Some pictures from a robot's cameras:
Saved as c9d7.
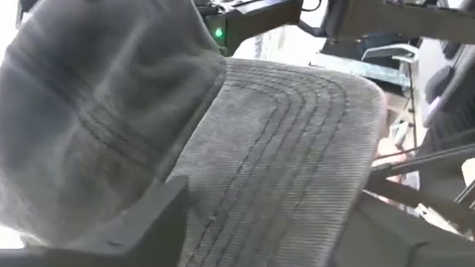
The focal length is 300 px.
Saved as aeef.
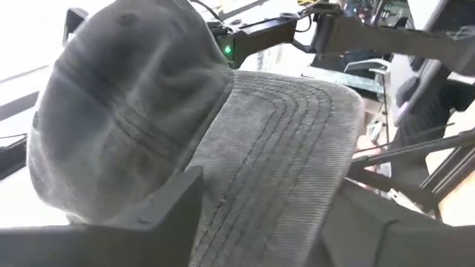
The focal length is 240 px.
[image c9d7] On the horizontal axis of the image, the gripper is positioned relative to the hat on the right.
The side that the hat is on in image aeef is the left.
